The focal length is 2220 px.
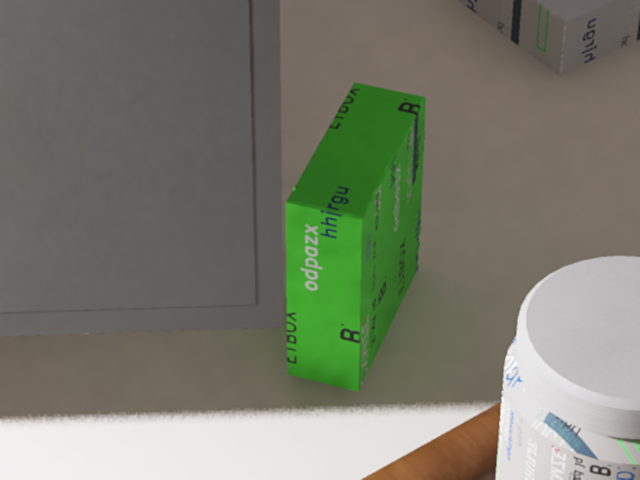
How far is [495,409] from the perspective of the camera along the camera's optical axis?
77.1 centimetres

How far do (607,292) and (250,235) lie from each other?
0.124m

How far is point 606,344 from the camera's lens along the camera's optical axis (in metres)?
0.615

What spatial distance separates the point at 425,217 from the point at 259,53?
0.809ft

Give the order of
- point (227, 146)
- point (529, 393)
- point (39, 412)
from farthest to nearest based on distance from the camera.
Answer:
point (39, 412) → point (227, 146) → point (529, 393)

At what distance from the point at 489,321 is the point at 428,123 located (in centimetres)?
12.4

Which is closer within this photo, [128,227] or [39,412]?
[128,227]

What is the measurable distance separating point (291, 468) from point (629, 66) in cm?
28.1

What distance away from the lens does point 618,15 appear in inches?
37.84

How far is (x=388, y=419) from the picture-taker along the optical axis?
80.2cm

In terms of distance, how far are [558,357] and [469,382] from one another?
207 mm

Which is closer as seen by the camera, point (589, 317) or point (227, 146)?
point (589, 317)

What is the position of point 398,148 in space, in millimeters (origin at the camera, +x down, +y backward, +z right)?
(-32, -787, 28)

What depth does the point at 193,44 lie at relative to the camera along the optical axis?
64.9 cm

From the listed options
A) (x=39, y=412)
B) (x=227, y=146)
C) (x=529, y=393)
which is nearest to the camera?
(x=529, y=393)

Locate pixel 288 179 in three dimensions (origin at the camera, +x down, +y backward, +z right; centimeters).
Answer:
(-2.5, -90.6, -1.3)

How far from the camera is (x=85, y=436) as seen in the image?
0.795 metres

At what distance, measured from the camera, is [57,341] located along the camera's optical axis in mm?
832

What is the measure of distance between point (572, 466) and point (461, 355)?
0.214 m

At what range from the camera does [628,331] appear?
2.030ft

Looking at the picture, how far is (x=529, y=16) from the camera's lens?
0.960m

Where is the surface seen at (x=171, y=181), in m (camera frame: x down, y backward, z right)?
(-0.018, -0.682, -0.046)
